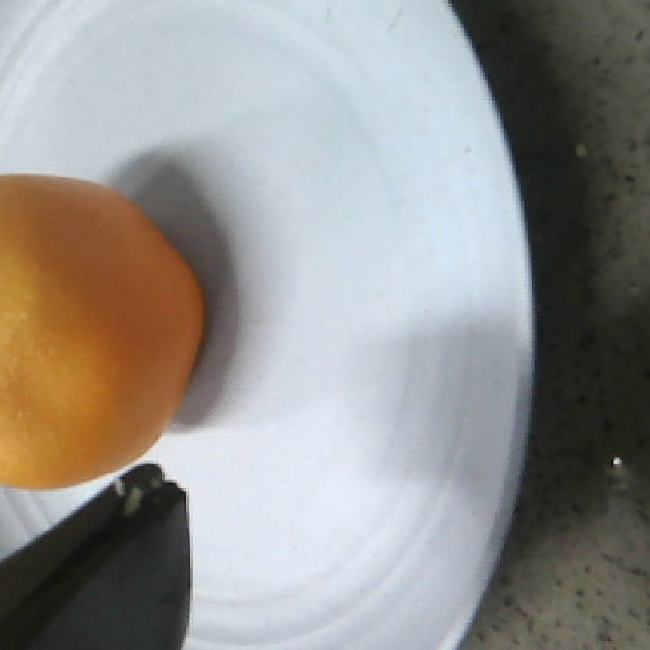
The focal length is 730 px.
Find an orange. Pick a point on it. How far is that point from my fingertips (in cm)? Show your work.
Where the fingertips would meet: at (426, 512), depth: about 11.7 cm
Orange: at (70, 307), depth: about 16.0 cm
Ahead = object depth - fingertip depth = 16.0 - 11.7 = 4.3 cm
Right of the fingertips: about -7.6 cm
Down from the fingertips: about -3.3 cm
Total distance = sqrt(ahead^2 + right^2 + down^2) = sqrt(4.3^2 + (-7.6)^2 + (-3.3)^2) = 9.3 cm
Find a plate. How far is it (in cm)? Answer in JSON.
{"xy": [298, 121], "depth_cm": 18.4}
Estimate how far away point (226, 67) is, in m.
0.194
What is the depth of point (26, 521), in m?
0.242
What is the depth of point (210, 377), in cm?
20.7
